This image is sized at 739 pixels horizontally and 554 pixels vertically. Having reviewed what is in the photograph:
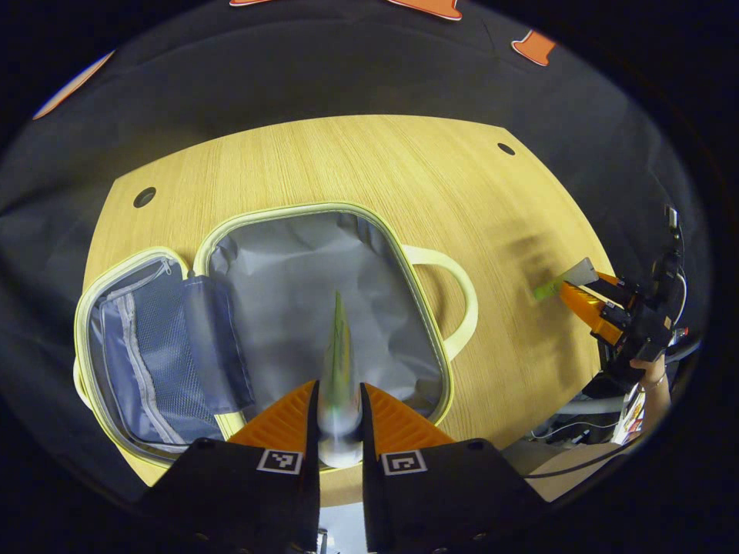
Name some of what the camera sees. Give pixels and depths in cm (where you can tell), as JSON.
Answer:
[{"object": "wooden table", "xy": [386, 169], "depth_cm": 40.7}, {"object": "silvery skin care tube", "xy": [338, 346]}, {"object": "small suitcase", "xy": [309, 292], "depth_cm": 29.4}]

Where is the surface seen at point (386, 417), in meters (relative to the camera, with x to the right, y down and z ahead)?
(0.010, 0.075, 0.099)

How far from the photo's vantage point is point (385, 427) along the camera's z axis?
0.090 metres

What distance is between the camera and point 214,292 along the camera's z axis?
225mm

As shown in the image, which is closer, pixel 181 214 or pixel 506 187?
pixel 181 214

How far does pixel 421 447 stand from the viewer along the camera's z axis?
0.073 metres

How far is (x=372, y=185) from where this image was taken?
15.27 inches

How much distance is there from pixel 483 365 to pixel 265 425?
0.994 ft

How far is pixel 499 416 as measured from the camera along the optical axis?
0.886 feet

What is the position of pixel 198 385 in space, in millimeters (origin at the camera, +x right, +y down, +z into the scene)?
(-181, 135, 194)

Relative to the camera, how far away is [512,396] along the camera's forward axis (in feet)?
0.931

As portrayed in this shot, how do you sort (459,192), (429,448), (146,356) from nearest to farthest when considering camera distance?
(429,448) < (146,356) < (459,192)

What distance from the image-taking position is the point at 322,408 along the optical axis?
0.328ft

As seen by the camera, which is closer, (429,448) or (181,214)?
(429,448)

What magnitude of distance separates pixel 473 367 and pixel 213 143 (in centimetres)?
68.0

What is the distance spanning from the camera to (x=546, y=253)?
396mm

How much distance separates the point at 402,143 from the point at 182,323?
1.730 feet

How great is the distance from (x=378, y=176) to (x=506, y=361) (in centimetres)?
39.4
